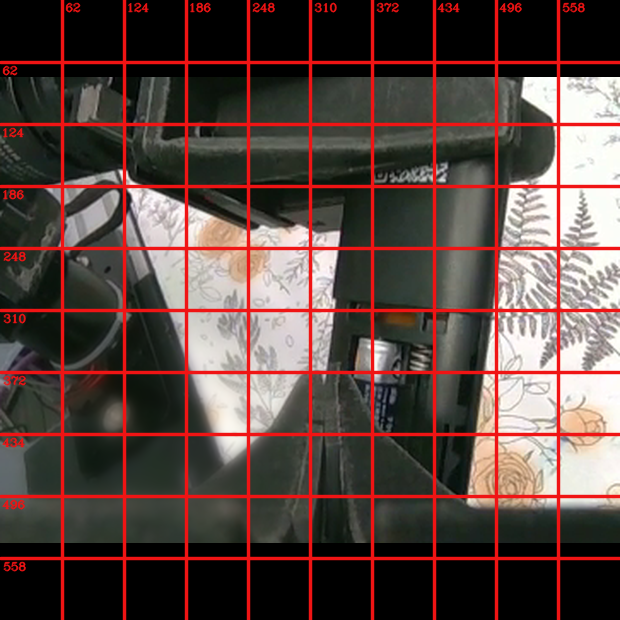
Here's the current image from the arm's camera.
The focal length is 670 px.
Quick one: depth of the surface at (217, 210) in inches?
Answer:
approximately 7.4 inches
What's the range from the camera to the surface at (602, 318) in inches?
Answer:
approximately 11.4 inches
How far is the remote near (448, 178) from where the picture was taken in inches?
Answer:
approximately 5.4 inches
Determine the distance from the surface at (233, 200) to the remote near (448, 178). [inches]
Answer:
approximately 2.5 inches
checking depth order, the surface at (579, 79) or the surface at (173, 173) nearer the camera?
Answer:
the surface at (173, 173)
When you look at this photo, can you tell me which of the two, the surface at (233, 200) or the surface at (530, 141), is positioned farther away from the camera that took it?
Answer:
the surface at (233, 200)
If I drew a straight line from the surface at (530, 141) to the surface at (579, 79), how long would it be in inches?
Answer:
approximately 10.3 inches
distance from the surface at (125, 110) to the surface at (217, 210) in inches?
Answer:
approximately 1.5 inches
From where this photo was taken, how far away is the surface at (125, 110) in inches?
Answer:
approximately 6.3 inches
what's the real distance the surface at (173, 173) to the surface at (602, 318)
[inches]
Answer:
approximately 8.3 inches
